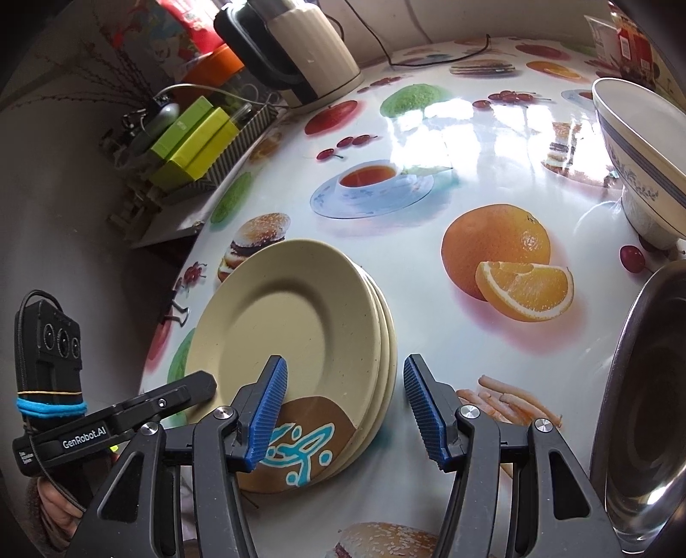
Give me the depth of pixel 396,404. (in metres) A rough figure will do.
0.12 metres.
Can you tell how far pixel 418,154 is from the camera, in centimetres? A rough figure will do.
19 centimetres.
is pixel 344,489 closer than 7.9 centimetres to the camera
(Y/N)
N.
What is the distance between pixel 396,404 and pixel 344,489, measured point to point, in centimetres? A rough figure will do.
5 centimetres.
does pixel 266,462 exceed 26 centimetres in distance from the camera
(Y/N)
N.
